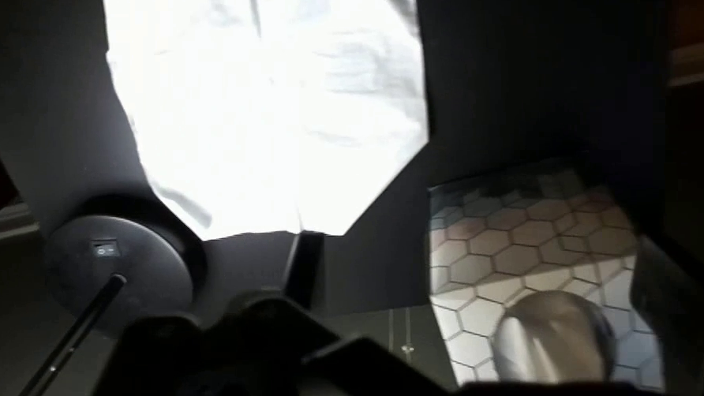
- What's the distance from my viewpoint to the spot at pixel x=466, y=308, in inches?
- 12.2 in
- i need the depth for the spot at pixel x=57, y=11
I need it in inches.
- 15.2 in
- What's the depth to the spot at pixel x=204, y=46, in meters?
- 0.386 m
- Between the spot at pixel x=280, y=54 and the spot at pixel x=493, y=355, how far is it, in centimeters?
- 23.1 cm
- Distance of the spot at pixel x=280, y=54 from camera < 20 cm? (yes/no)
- No
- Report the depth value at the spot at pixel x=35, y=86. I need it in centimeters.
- 41.4 cm
